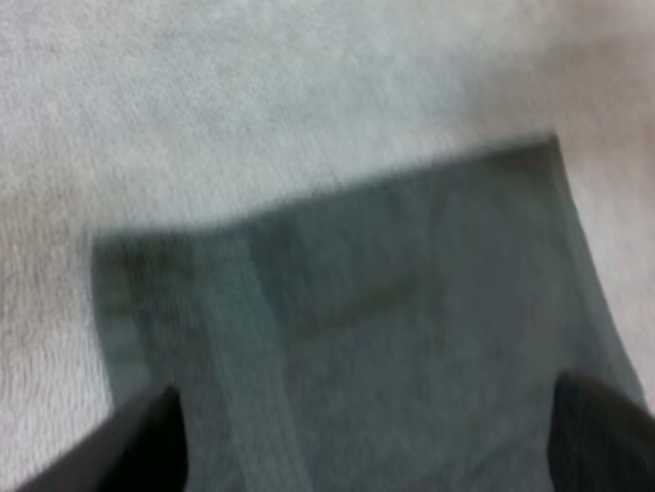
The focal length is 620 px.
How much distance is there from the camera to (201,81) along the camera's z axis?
261 mm

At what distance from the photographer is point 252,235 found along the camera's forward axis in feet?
0.883

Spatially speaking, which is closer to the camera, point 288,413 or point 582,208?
point 288,413

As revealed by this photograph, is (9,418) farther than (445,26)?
No

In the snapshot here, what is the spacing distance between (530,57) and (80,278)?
0.913 ft

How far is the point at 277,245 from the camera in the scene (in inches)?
10.83

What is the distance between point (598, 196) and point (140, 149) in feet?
0.922

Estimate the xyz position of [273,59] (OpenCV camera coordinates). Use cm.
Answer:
(-3.0, -8.8, 28.0)

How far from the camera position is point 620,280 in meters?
0.399

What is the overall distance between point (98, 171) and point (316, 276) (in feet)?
0.333

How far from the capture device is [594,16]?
40.3 cm

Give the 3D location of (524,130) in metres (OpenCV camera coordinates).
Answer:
(0.106, -0.073, 0.362)

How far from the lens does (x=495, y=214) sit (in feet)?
1.135

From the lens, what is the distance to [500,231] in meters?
0.347

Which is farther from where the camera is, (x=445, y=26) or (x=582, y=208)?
(x=582, y=208)

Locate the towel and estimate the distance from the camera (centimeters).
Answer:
(358,339), 29.4 centimeters

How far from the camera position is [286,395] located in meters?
0.273

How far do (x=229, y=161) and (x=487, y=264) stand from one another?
0.154 m
